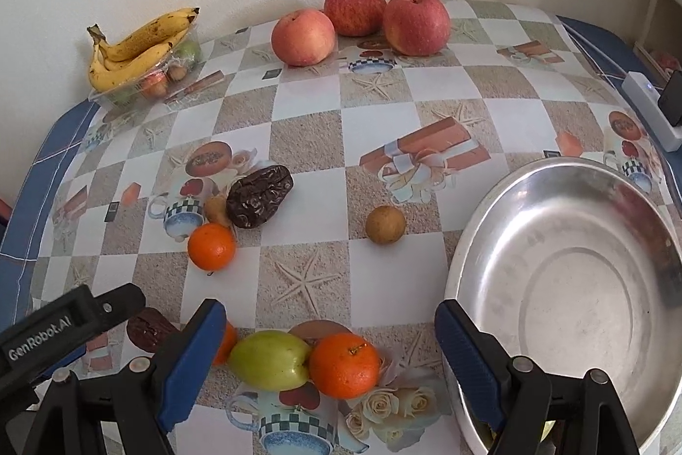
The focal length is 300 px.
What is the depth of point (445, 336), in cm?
9.9
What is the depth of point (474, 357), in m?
0.076
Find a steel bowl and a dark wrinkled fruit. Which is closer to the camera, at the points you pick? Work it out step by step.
Steel bowl: pixel (568, 264), depth ~ 16.3 cm
Dark wrinkled fruit: pixel (254, 198), depth ~ 20.3 cm
Comparison: 16.3 < 20.3
Answer: steel bowl
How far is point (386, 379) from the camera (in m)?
0.162
